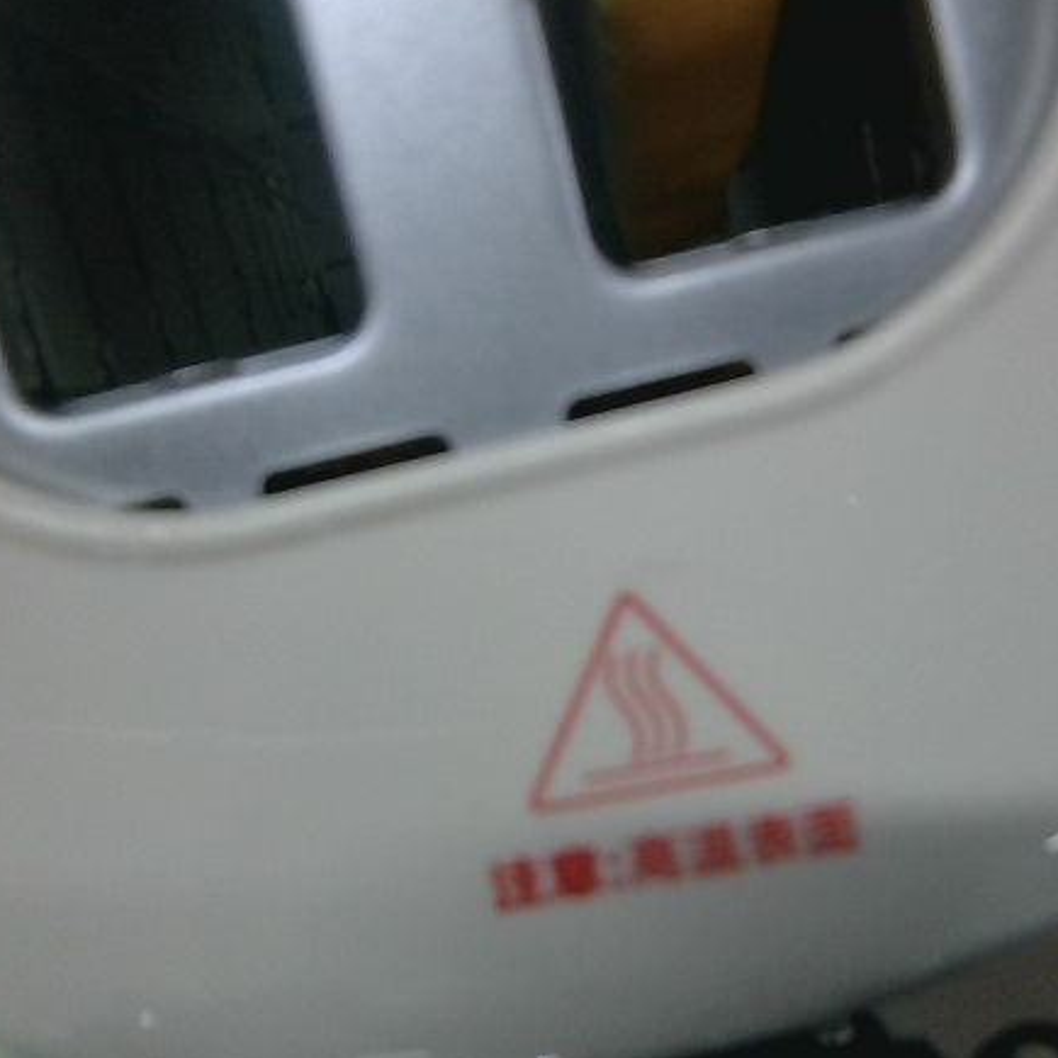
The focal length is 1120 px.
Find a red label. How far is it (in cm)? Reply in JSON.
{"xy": [650, 721], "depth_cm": 7.7}
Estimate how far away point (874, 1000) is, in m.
0.084
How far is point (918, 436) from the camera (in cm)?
7.6
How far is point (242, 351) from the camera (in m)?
0.115
